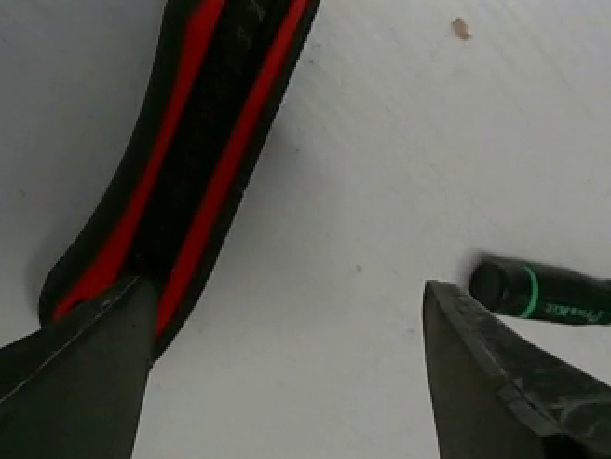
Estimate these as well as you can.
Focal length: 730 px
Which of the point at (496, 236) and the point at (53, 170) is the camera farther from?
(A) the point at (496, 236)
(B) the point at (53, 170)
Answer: A
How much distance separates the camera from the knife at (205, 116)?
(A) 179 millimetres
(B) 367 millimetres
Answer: A
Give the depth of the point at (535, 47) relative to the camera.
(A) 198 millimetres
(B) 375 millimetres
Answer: A
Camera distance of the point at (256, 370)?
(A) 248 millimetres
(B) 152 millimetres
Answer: A
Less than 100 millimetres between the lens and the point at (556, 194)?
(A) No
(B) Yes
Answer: A
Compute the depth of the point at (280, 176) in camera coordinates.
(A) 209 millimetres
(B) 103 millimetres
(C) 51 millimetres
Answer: A
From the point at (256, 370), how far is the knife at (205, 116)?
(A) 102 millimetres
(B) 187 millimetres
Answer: A
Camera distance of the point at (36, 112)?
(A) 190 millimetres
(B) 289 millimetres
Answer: A
